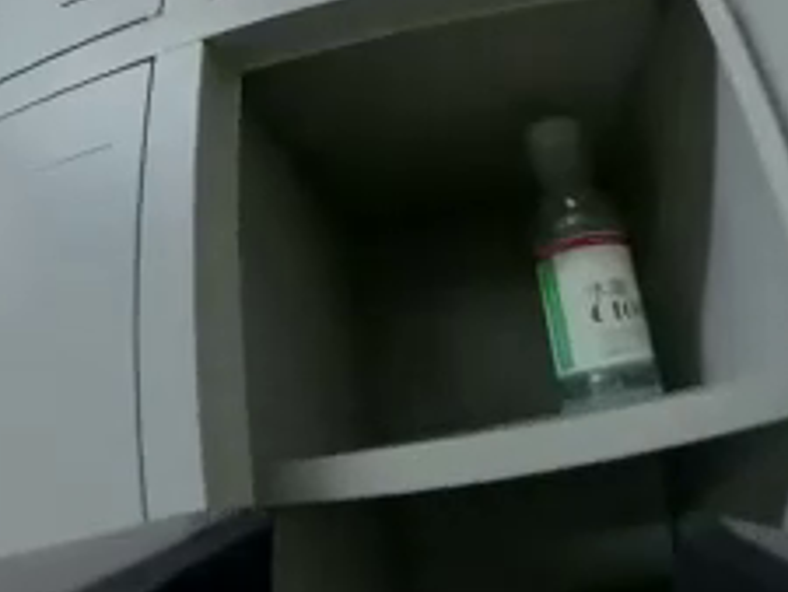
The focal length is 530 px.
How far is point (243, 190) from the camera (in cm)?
26.9
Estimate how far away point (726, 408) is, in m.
0.221
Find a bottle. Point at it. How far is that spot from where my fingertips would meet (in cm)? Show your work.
Where the fingertips would meet: at (424, 505), depth ≈ 10.7 cm
Bottle: at (586, 281), depth ≈ 32.2 cm
Forward = object depth - fingertip depth = 32.2 - 10.7 = 21.5 cm
Right of the fingertips ≈ 8.7 cm
Down from the fingertips ≈ -3.8 cm
Total distance = √(forward² + right² + down²) = √(21.5² + 8.7² + (-3.8)²) = 23.5 cm
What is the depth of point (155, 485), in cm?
18.8
